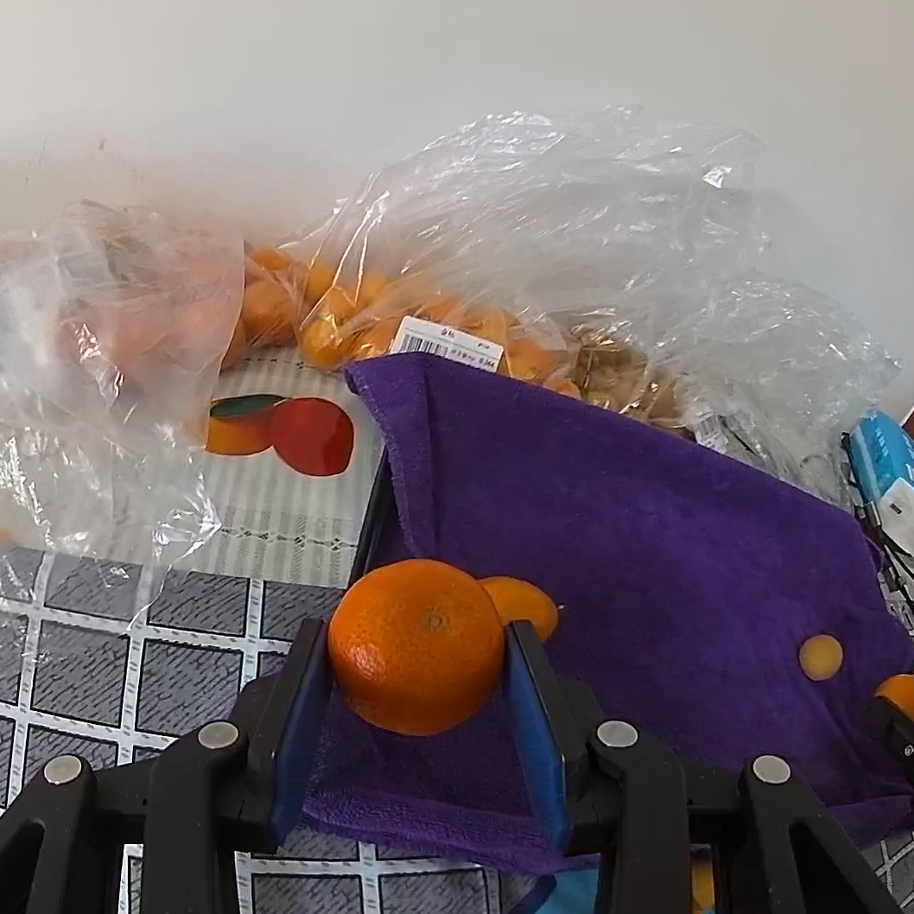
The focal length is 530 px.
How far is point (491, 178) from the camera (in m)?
0.253
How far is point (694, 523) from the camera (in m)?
0.277
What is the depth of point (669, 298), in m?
0.307
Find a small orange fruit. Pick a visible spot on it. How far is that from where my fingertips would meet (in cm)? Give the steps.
Where the fingertips would meet: pixel (414, 637), depth ≈ 13.1 cm
Small orange fruit: pixel (416, 637), depth ≈ 10.0 cm
Ahead = object depth - fingertip depth = 10.0 - 13.1 = -3.1 cm
Right of the fingertips ≈ 0.1 cm
Down from the fingertips ≈ -0.8 cm
Straight-line distance = √(ahead² + right² + down²) = √((-3.1)² + 0.1² + (-0.8)²) = 3.2 cm
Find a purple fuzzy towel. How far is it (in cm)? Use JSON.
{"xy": [690, 571], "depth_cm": 25.4}
